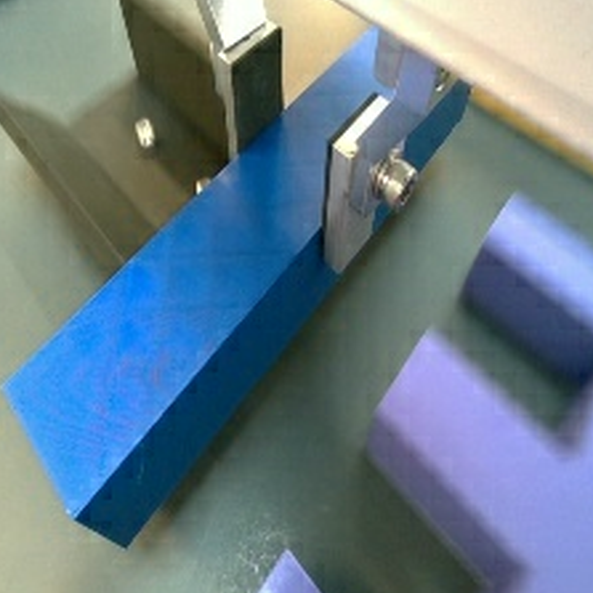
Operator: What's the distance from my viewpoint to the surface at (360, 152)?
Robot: 0.106 m
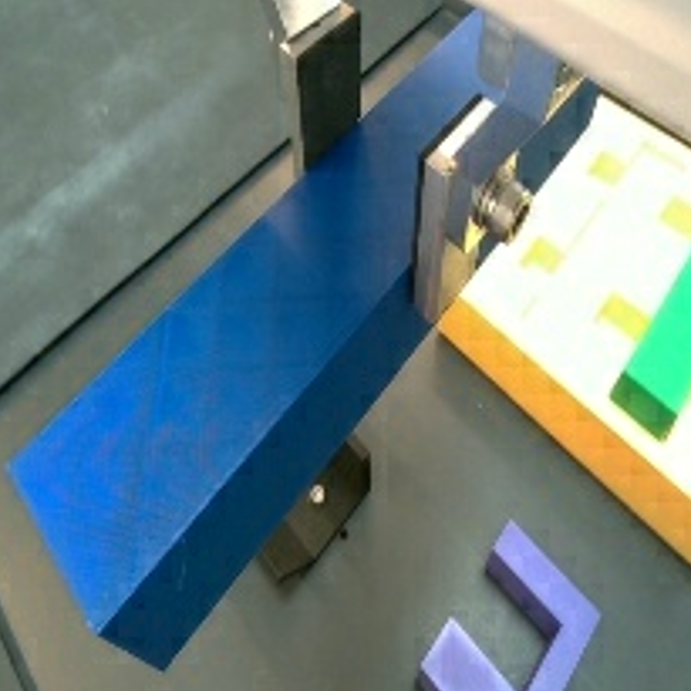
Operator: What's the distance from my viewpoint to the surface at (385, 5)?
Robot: 0.606 m
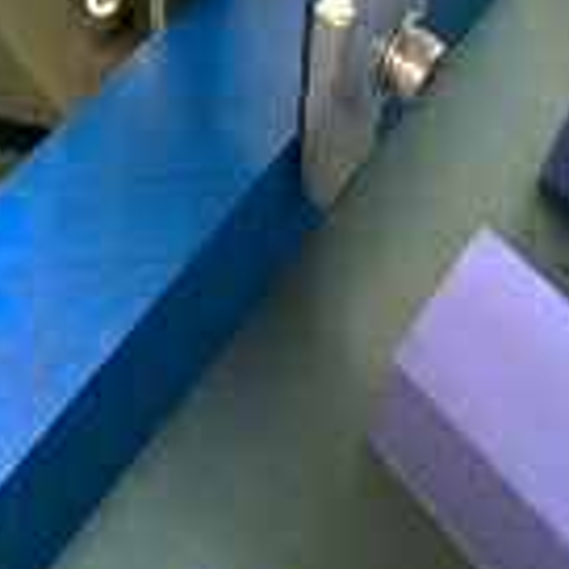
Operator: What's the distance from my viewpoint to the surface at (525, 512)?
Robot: 0.115 m
